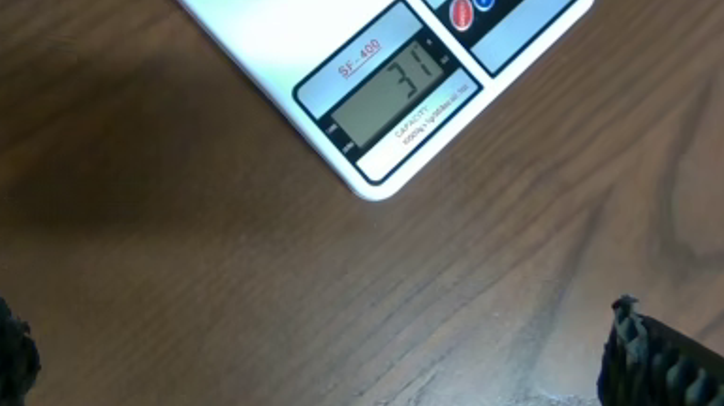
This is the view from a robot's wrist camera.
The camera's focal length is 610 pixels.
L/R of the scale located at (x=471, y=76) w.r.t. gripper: Right.
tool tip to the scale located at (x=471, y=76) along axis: 18 cm.
